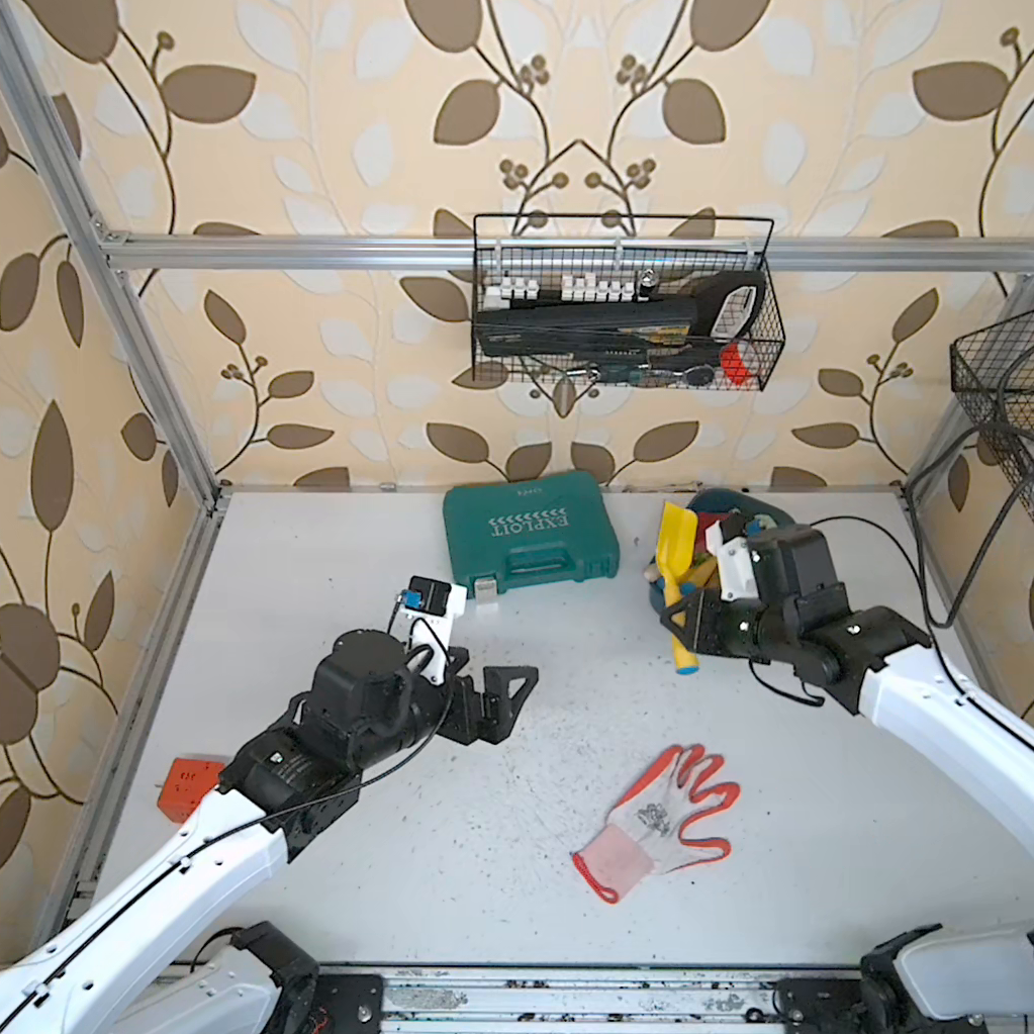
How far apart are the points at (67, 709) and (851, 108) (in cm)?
115.0
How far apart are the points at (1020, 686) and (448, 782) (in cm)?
78.4
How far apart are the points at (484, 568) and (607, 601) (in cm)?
18.7
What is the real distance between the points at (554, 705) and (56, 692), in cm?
60.7
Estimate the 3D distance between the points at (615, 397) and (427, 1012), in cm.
83.8
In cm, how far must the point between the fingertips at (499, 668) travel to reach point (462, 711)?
11.0
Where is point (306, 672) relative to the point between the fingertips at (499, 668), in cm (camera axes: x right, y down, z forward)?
-14.0, -2.5, -19.6
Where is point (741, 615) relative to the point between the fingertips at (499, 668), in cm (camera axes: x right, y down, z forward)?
23.3, -5.7, -3.8
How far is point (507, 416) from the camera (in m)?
1.151
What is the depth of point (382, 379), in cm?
110.1
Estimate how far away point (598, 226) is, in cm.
92.4
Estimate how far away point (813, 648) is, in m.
0.601
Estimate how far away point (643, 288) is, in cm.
83.7
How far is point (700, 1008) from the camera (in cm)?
76.5
